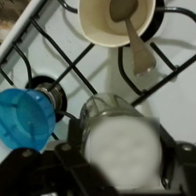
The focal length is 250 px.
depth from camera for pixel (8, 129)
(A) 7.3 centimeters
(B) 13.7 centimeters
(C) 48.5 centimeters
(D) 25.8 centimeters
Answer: C
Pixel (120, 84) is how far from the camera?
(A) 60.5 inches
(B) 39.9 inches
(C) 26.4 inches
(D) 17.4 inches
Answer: D
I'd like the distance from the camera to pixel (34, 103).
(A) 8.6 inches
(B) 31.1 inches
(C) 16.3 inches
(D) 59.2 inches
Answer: C
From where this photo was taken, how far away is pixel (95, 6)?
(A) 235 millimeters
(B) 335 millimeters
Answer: B
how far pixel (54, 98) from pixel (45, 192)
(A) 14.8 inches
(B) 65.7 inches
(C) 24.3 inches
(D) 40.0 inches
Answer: A
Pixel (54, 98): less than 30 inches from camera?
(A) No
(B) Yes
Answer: B
